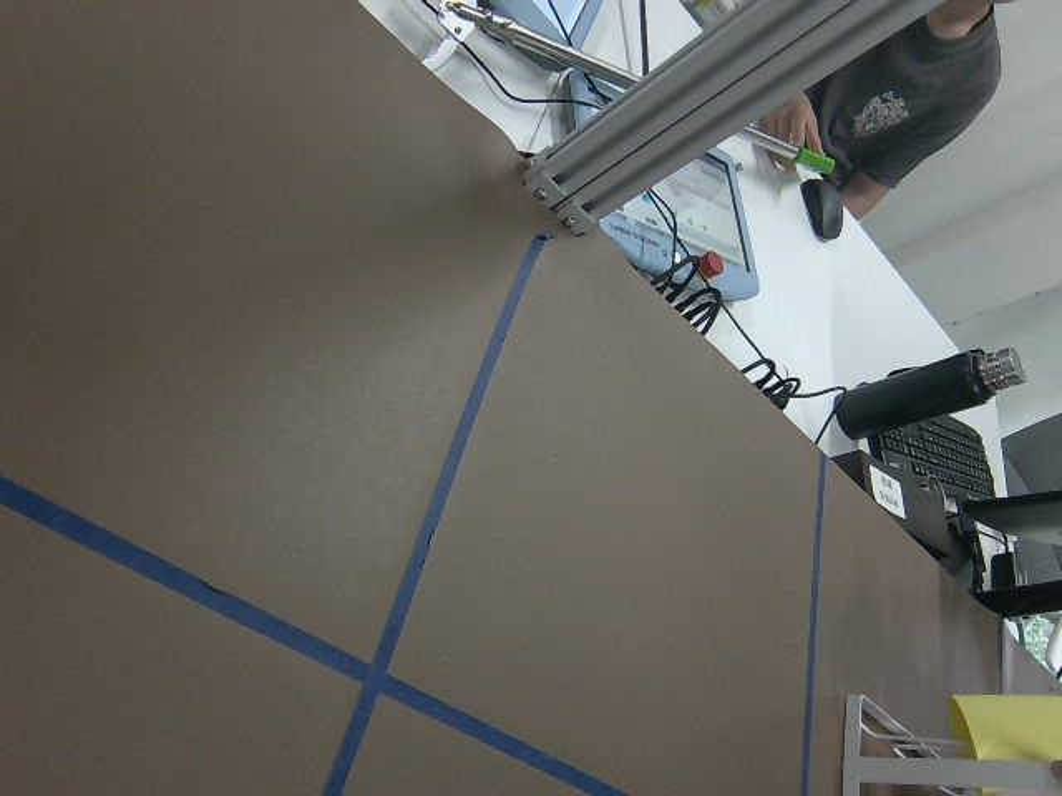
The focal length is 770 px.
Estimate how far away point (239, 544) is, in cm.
37.0
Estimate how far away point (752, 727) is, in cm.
58.5
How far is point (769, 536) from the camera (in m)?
0.680
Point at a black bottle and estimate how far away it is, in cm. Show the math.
Pixel: (949, 385)
Opposite edges: (921, 367), (937, 416)
Size in pixels = sqrt((937 - 921)^2 + (416 - 367)^2) = 52 px
Actual size: about 6.7 cm
Distance = focal length * actual size / size in pixels = 770 * 6.7 / 52 = 99.2 cm
